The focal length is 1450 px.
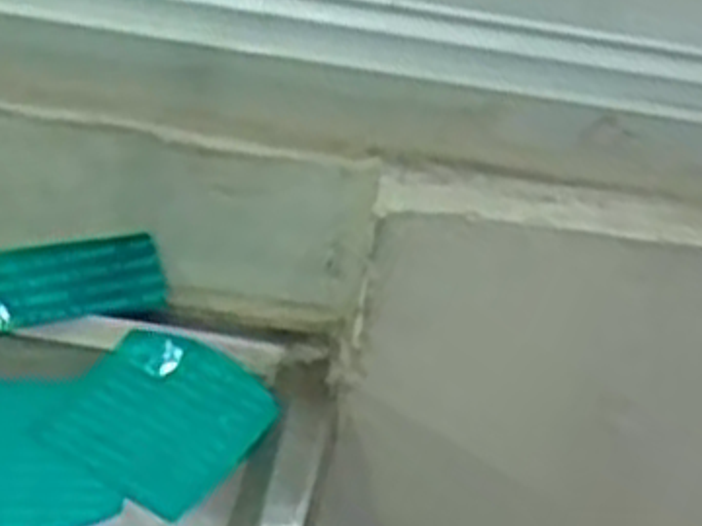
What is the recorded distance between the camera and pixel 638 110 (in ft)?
2.219

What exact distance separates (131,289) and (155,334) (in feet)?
0.086

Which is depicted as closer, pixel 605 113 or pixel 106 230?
pixel 605 113

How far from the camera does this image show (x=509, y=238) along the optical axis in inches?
26.54

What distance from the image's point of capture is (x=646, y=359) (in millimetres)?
713

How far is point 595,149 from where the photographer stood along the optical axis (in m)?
0.684

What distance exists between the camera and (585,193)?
68.6 cm

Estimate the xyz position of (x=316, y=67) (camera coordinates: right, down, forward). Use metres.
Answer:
(-0.016, -0.093, 0.695)

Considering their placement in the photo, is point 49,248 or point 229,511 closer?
point 229,511

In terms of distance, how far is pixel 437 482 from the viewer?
76.9cm

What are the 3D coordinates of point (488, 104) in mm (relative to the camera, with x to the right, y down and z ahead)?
(65, -75, 688)

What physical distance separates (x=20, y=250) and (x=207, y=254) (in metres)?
0.101

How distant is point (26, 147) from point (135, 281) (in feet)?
0.293

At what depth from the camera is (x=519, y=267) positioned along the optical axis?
0.685 m

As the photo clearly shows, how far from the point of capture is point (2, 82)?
0.696 m

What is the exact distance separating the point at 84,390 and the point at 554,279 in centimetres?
24.0

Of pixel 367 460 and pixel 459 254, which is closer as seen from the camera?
pixel 459 254

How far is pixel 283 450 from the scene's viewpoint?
2.258 ft

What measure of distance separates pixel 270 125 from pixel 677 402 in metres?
0.247

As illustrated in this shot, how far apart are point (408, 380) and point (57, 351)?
0.179m

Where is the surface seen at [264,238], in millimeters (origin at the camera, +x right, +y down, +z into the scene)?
(-43, -12, 732)
